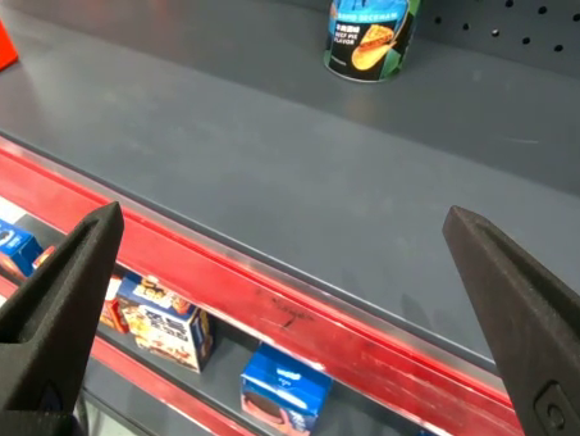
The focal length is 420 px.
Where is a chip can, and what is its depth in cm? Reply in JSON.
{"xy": [370, 23], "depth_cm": 32.5}
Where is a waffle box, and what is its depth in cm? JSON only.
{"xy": [169, 322], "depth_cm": 50.8}
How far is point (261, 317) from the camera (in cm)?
27.7
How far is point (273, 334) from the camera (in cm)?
28.0
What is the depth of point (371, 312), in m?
0.242
